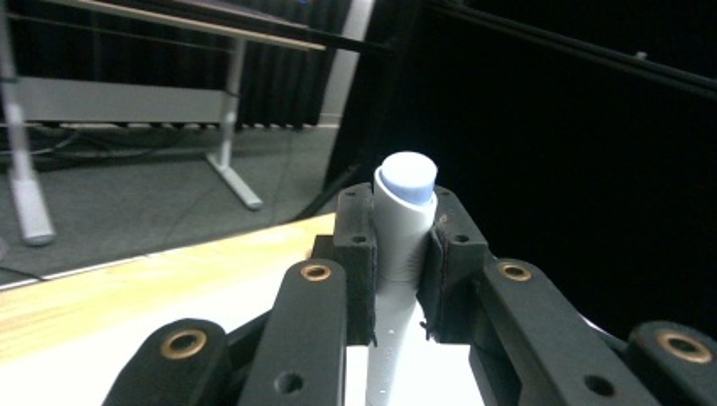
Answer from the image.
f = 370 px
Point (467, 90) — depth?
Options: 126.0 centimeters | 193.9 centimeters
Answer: 126.0 centimeters
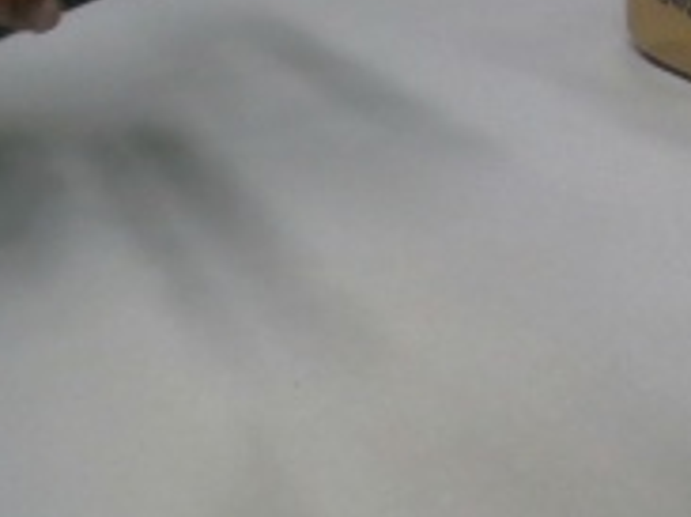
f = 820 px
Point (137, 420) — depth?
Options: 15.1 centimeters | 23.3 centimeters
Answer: 23.3 centimeters
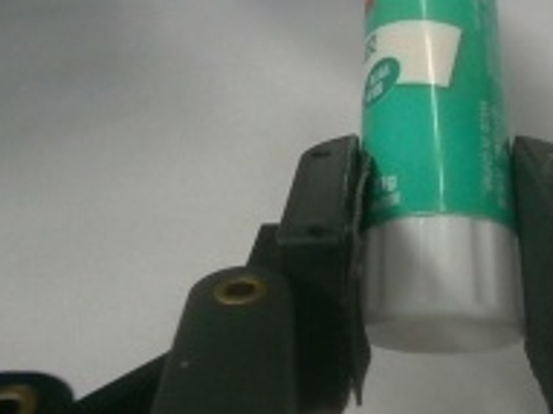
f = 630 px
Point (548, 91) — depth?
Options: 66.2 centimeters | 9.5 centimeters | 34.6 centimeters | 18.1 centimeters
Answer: 18.1 centimeters
